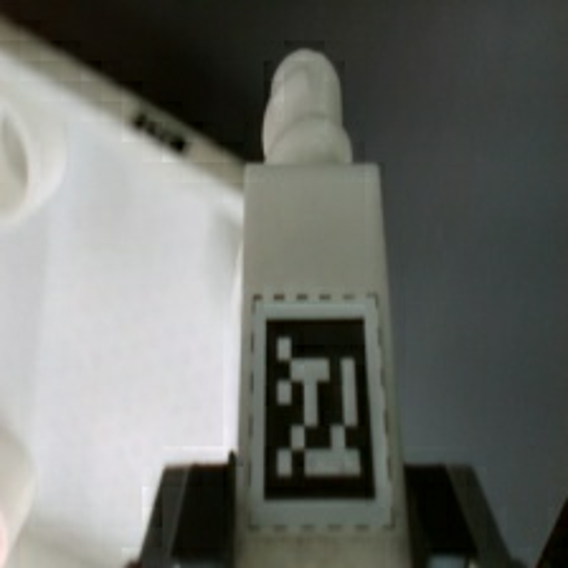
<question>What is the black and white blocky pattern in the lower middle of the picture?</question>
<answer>It is a square-grid fiducial marker, like an AprilTag or ArUco tag, on a pale surface.</answer>
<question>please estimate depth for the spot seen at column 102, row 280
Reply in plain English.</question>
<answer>In this image, the depth of the spot seen at column 102, row 280 is roughly 0.194 m.</answer>
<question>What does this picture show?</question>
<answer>It shows a close view of a pale part with a rounded tip and a printed marker, beside a white rimmed surface and against a dark grey background.</answer>
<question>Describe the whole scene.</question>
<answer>A pale, blocky part with a rounded, ridged tip points up the middle of the view, with dark pieces on either side of its base. To the left is a bright white surface with a raised rim and some rounded white shapes at the edge. The background at the top and right is plain dark grey.</answer>
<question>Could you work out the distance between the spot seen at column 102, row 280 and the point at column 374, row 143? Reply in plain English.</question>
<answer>The estimated distance from the point at column 374, row 143 to the spot seen at column 102, row 280 is 0.135 m.</answer>
